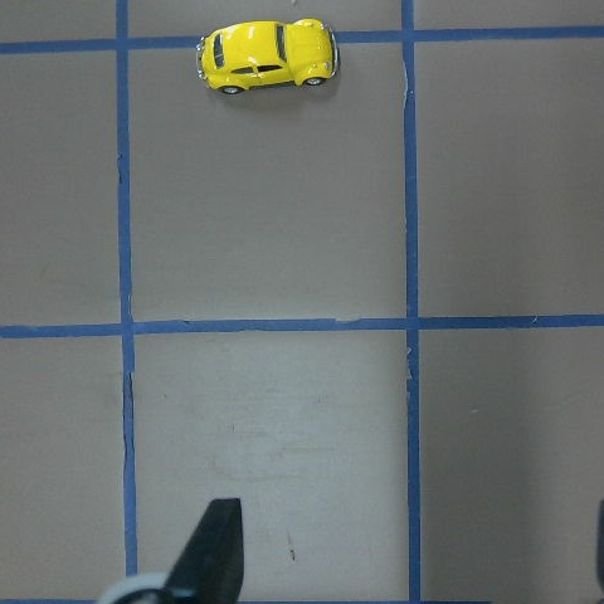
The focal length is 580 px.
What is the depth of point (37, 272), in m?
0.496
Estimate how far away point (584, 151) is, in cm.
48.4
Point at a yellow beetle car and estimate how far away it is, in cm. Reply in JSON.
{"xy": [243, 57], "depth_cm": 45.2}
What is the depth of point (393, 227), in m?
0.489
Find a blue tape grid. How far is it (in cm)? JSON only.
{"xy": [413, 324], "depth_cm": 48.9}
